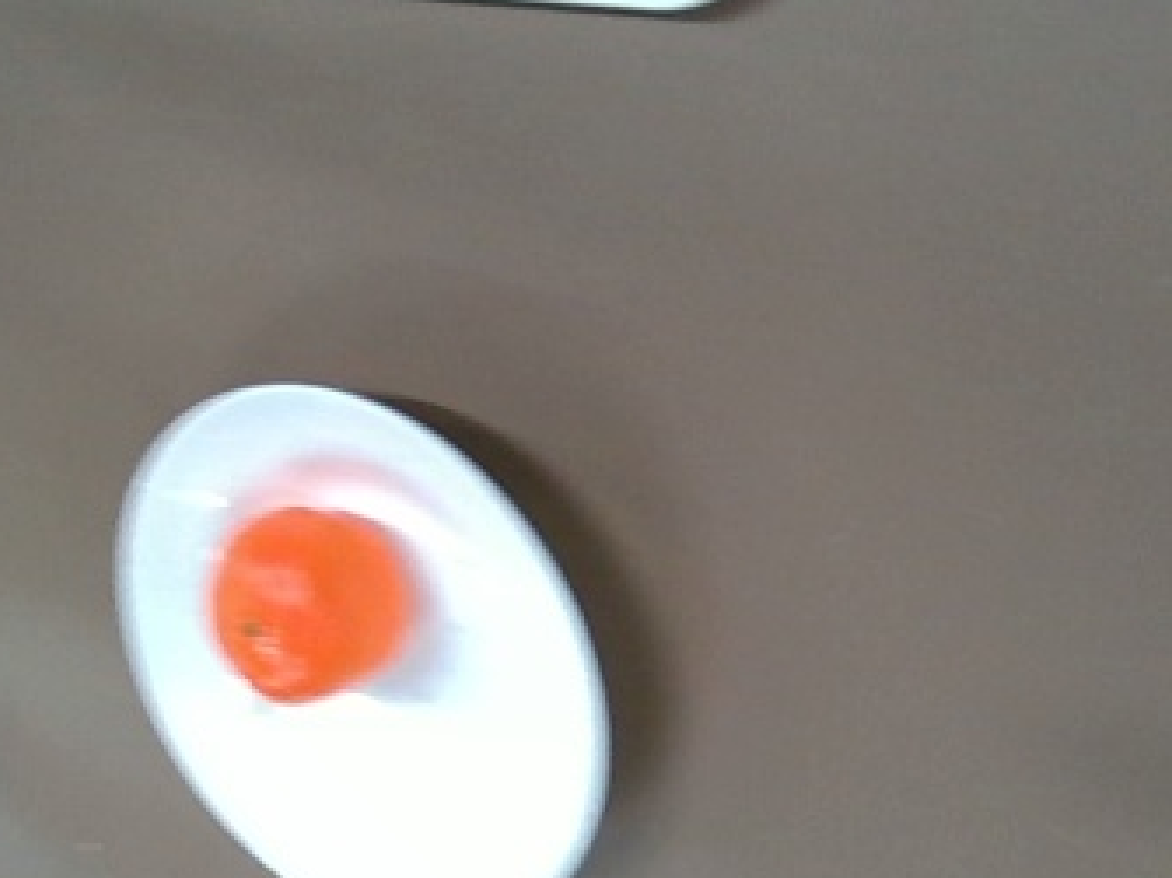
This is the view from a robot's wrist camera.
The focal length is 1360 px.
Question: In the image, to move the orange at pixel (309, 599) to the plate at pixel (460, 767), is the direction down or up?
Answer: down

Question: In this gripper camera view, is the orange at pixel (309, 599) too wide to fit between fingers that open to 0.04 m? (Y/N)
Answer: Y

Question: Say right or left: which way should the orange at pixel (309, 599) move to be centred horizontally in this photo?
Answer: right

